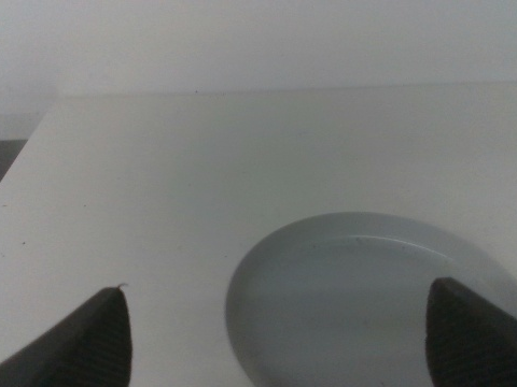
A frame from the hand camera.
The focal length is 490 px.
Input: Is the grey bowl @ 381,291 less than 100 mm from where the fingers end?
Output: no
